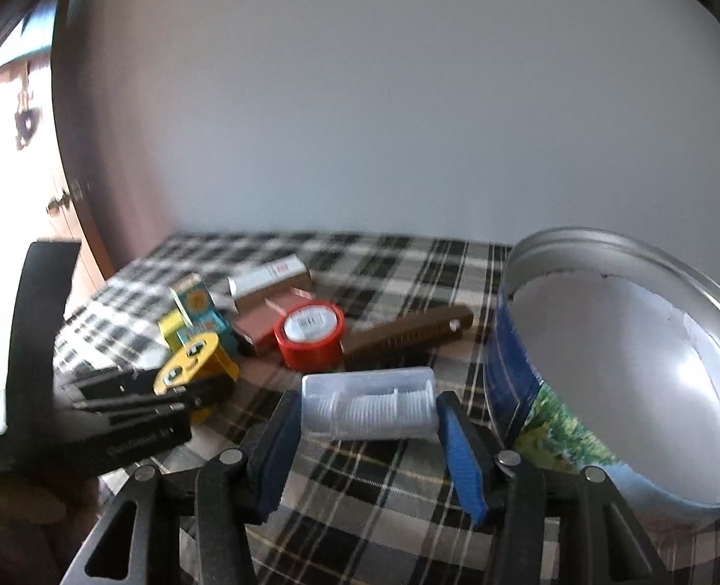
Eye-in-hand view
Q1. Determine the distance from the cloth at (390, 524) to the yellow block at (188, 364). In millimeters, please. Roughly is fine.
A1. 162 mm

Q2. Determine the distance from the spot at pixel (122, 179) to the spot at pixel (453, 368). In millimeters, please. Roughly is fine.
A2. 839 mm

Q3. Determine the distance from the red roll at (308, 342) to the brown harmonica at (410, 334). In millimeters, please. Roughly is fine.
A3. 68 mm

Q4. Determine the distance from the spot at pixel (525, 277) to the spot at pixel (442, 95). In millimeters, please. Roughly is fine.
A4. 213 mm

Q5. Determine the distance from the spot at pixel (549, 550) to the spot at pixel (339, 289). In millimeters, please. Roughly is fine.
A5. 276 mm

